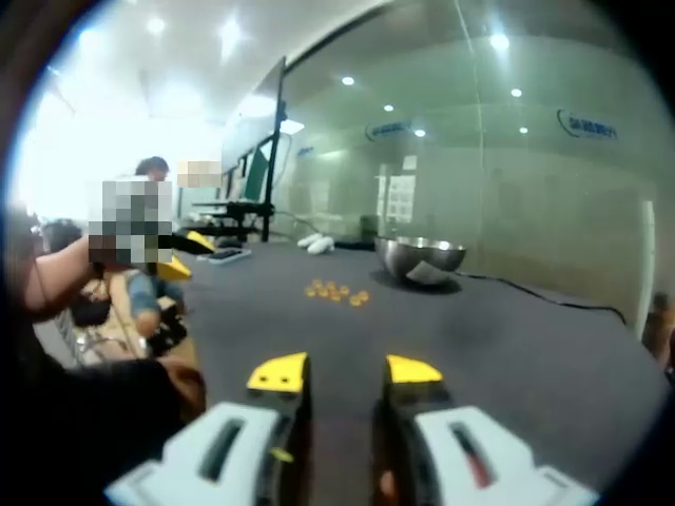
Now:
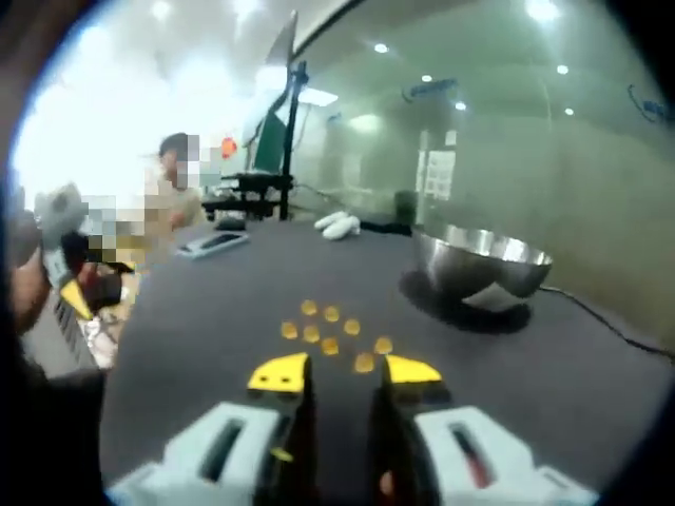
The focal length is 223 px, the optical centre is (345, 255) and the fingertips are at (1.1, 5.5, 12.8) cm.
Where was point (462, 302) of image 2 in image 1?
[406, 278]
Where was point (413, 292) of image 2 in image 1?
[386, 292]
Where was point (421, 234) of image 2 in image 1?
[381, 240]
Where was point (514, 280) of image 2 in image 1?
[438, 259]
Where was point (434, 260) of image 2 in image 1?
[389, 255]
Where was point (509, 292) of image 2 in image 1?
[436, 267]
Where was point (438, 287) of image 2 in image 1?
[394, 273]
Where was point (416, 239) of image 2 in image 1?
[379, 245]
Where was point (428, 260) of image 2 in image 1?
[386, 255]
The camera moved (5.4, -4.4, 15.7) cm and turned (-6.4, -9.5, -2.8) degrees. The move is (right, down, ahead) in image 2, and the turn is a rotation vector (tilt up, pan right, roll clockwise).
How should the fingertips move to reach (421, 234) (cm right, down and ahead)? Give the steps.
In image 1: (381, 240)
Lens distortion: too large to triangulate
Depth ~ 23.5 cm
Right of the camera ~ 8.3 cm
Down from the camera ~ -2.3 cm
From the fingertips = (right, down, depth) - fingertips = (8.3, -2.3, 23.5) - (1.1, 5.5, 12.8) = (7.2, -7.8, 10.7) cm
Is that point where the fingertips would close? no
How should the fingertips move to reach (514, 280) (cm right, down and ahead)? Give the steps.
In image 1: (438, 259)
Lens distortion: too large to triangulate
Depth ~ 16.8 cm
Right of the camera ~ 16.2 cm
Down from the camera ~ 2.5 cm
From the fingertips = (right, down, depth) - fingertips = (16.2, 2.5, 16.8) - (1.1, 5.5, 12.8) = (15.1, -3.0, 4.0) cm
Is that point where the fingertips would close? no
